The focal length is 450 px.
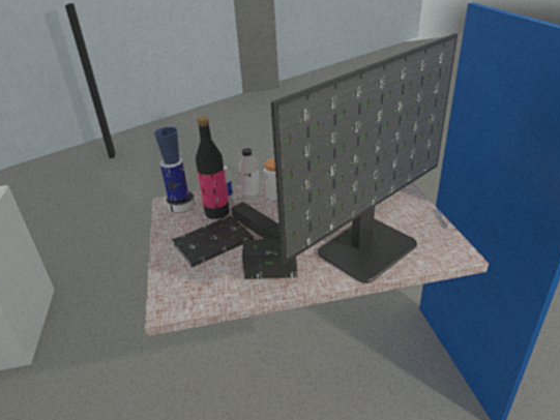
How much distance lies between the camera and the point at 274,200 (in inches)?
53.43

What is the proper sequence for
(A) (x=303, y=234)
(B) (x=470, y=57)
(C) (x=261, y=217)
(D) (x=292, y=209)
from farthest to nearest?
1. (B) (x=470, y=57)
2. (C) (x=261, y=217)
3. (A) (x=303, y=234)
4. (D) (x=292, y=209)

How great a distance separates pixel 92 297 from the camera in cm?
216.4

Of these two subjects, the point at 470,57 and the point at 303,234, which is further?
the point at 470,57

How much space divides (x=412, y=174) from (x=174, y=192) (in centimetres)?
67.1

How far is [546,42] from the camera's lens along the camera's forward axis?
1044mm

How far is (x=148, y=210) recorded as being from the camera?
2.777 metres

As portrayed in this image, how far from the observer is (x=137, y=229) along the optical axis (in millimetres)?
2617

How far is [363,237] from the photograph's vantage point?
1.131m

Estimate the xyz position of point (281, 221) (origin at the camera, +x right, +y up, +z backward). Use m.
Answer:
(0.002, -0.023, -0.870)

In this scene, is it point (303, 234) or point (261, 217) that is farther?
point (261, 217)

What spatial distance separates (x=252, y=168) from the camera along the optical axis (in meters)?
1.319

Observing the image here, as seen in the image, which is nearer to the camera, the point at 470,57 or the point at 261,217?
the point at 261,217

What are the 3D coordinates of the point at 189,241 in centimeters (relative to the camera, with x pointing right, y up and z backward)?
(-24.3, -8.5, -120.0)

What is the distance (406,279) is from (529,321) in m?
0.480

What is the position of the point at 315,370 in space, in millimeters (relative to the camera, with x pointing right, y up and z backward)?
(137, -628, -1769)

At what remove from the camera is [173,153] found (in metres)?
1.247

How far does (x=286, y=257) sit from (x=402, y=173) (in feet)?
1.292

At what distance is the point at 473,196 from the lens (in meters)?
1.441

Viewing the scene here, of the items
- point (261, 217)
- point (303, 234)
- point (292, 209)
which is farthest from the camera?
point (261, 217)

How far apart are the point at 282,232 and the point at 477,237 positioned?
0.856 metres

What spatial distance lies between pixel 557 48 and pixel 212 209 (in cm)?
93.6

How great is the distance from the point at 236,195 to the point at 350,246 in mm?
431
